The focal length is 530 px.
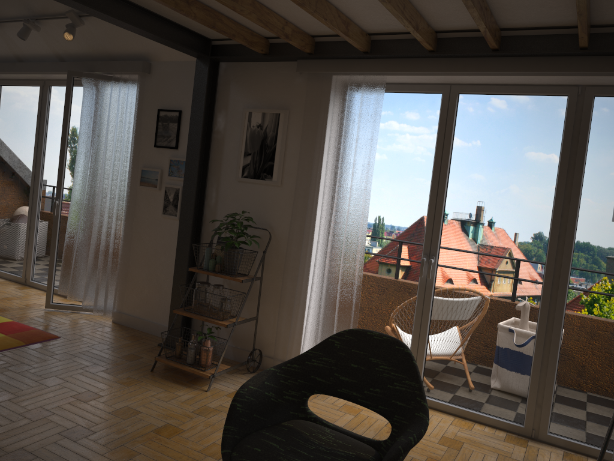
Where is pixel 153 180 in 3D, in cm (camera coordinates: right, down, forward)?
(-134, -24, 464)

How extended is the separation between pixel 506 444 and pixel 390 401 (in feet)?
5.21

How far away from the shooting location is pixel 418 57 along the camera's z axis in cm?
345

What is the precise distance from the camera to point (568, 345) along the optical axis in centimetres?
331

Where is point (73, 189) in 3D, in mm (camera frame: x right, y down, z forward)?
(-2170, -166, 4936)

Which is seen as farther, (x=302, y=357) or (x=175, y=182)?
(x=175, y=182)

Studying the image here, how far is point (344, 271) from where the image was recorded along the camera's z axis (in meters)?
3.69

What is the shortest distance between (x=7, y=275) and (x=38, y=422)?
368cm

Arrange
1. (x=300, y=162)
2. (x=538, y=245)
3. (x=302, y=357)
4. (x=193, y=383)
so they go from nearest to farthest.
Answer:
1. (x=302, y=357)
2. (x=538, y=245)
3. (x=193, y=383)
4. (x=300, y=162)

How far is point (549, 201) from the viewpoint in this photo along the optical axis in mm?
3377

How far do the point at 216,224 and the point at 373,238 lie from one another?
1299 mm

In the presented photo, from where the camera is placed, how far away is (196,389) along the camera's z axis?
3558 mm

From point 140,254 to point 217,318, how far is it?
1.34m

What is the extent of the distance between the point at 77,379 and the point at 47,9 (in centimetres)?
325

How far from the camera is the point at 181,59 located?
14.9ft

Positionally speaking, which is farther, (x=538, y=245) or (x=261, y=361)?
(x=261, y=361)

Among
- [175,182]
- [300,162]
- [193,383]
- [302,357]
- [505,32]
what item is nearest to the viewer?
[302,357]

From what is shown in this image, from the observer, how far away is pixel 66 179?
4981 mm

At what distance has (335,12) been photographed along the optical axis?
310 cm

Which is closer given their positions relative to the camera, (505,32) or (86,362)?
(505,32)

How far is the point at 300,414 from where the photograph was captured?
2281mm

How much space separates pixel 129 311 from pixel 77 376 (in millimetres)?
1240

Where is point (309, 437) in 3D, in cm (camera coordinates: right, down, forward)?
(1, 91, 209)
